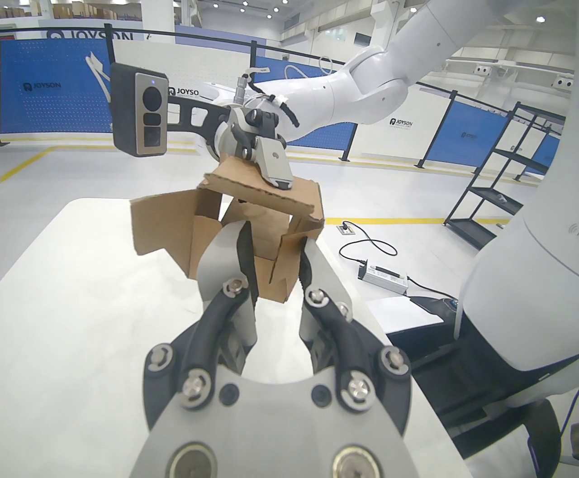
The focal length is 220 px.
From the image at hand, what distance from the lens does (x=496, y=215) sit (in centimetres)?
234.7

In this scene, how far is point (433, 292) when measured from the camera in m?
1.319

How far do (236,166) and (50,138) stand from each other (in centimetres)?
358.9

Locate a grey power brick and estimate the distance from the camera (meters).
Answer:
(381,275), 1.266 meters

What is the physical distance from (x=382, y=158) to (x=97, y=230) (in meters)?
3.885

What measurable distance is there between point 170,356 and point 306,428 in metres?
0.045

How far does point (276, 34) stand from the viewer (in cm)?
500.0

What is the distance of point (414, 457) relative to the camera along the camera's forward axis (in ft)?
0.704

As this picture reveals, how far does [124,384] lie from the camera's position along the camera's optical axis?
23.2cm

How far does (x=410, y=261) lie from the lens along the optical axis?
1.537 meters

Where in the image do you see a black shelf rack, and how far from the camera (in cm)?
[492,194], 172.3 cm

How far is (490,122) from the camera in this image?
120.67 inches

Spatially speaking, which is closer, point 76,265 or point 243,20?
point 76,265

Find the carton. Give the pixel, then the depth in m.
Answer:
(161,221), 0.119 m

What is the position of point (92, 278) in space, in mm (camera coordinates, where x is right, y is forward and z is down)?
(-296, 336, 57)

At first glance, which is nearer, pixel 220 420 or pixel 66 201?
pixel 220 420

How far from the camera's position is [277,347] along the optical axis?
30.1 centimetres

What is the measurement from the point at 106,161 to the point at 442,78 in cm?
584.5

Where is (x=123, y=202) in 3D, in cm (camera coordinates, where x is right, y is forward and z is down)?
(-37.7, 52.0, -10.0)

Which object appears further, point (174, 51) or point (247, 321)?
point (174, 51)
